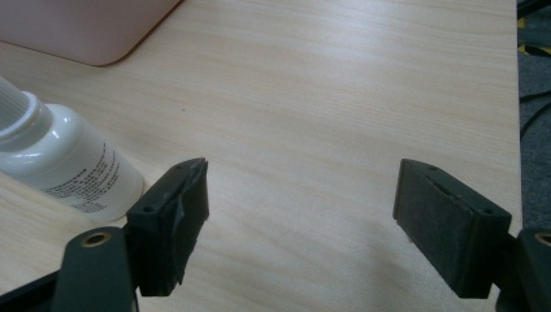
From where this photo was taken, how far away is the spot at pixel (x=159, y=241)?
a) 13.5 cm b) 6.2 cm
b)

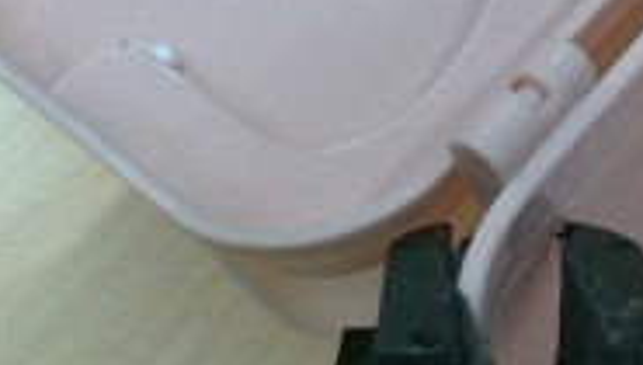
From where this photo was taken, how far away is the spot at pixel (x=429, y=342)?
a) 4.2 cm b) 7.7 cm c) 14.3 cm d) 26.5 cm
b)

